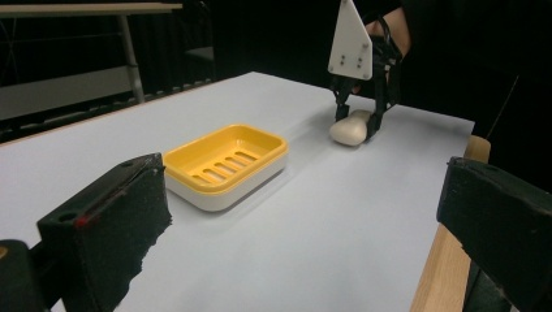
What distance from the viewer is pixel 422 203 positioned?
0.30m

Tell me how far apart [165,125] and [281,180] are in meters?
0.23

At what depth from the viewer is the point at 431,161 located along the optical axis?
0.38 m

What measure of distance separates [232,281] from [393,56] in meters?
0.31

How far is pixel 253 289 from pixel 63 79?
1848mm

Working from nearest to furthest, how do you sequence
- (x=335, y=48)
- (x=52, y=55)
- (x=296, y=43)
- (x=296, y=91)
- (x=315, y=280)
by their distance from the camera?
(x=315, y=280) < (x=335, y=48) < (x=296, y=91) < (x=296, y=43) < (x=52, y=55)

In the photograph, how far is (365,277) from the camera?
220 mm

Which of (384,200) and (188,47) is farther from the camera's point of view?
(188,47)

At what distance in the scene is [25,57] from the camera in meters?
1.61

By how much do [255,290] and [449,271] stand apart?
0.516 feet

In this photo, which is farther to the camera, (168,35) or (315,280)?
(168,35)

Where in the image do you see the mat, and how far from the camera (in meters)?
(345, 215), 0.282 meters

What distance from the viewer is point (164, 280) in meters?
0.21

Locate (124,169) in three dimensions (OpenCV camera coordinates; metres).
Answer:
(-0.044, 0.004, 0.081)

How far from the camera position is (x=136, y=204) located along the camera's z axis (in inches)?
3.00

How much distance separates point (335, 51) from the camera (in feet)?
1.10

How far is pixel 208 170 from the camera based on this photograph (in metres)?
0.33

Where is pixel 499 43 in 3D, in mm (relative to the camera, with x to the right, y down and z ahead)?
(279, -141, 350)
